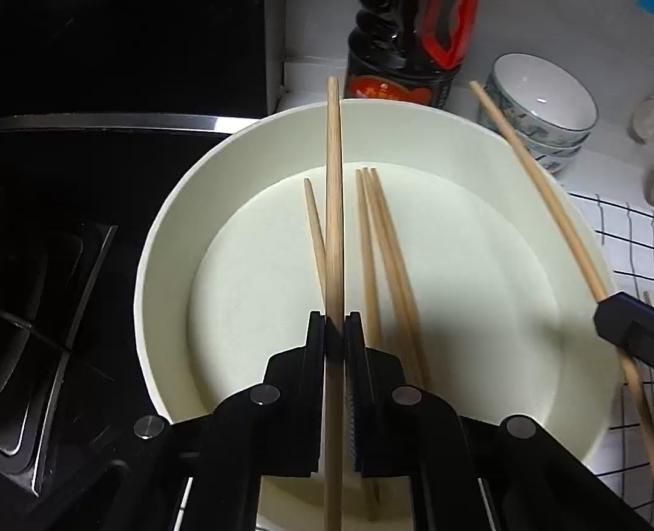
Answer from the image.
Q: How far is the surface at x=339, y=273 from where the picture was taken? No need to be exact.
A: Somewhere near 14cm.
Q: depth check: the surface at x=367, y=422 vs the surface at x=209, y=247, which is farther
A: The surface at x=209, y=247 is deeper.
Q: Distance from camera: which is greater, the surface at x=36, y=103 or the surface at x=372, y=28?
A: Farther: the surface at x=36, y=103
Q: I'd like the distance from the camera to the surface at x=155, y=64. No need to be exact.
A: Looks like 29cm.
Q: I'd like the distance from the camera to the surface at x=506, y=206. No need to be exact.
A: 28cm from the camera.
